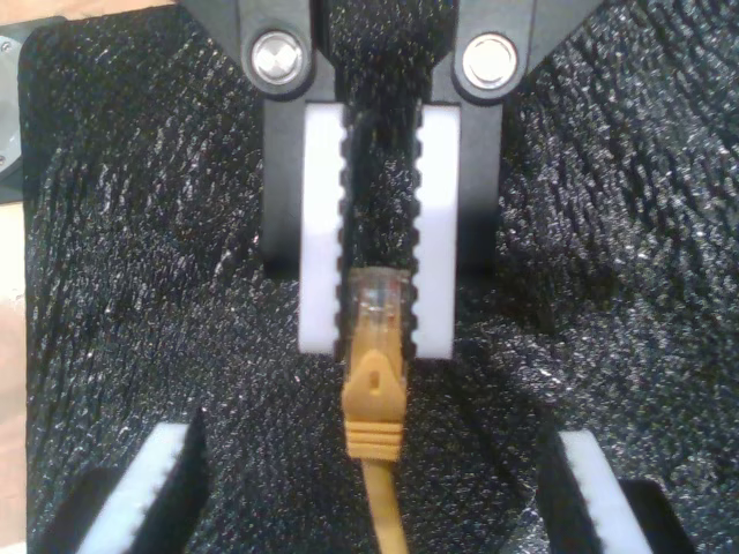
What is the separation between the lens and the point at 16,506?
1.330ft

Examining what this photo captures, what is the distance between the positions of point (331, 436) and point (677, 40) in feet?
0.95

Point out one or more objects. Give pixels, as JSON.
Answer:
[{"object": "plug", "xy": [377, 302]}, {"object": "cable", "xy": [388, 508]}]

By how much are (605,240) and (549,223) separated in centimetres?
3.1

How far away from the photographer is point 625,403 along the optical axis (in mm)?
372

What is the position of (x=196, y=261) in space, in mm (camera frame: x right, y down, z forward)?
(-106, -7, 412)

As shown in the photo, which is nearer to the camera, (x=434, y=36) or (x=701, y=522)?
(x=701, y=522)

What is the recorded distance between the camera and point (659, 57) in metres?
0.39

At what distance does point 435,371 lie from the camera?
386 millimetres

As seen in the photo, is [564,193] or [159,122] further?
[159,122]

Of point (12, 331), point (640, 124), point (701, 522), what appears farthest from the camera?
point (12, 331)

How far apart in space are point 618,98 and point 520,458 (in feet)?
0.67

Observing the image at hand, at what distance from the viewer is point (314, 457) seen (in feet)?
1.27

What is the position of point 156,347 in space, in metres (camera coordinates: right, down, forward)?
(-0.128, 0.043, 0.407)

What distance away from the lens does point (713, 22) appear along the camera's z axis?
0.39 metres

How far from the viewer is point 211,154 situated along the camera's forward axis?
1.376 ft

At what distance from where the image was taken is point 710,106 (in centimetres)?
38.6

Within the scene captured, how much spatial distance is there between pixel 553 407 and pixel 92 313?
268 mm
